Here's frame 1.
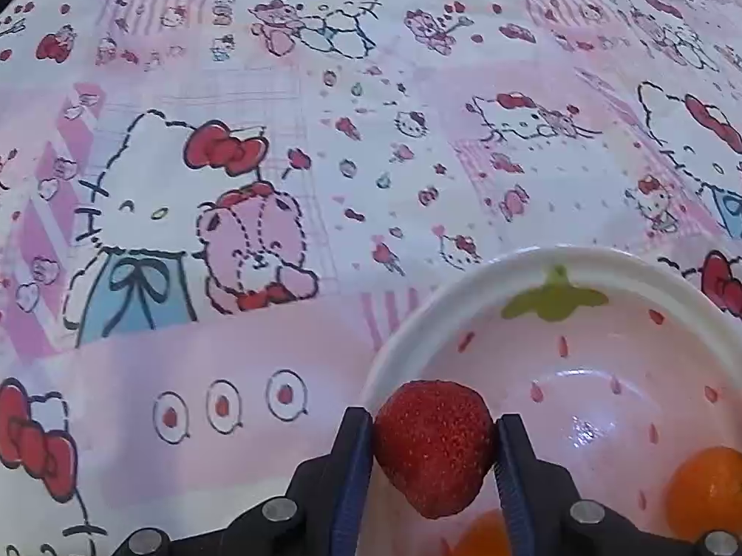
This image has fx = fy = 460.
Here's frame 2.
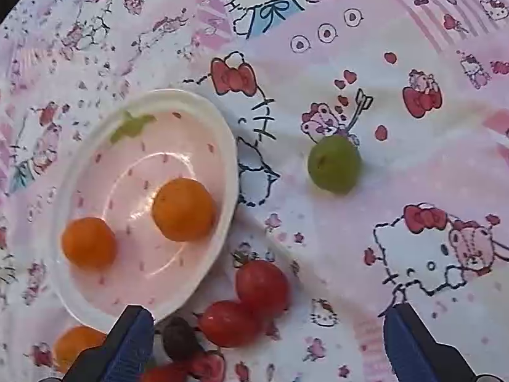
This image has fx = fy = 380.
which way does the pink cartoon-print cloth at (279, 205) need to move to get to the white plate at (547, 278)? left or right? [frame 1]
right
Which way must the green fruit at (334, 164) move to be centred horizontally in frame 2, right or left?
left
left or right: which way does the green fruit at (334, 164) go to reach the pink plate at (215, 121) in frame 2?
left
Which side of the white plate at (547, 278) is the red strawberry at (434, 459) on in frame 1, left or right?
left
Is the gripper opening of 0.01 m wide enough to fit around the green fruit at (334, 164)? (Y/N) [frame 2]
N
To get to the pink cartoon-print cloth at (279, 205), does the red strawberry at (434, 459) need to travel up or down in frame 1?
up
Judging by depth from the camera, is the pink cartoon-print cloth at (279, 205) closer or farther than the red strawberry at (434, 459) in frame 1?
farther
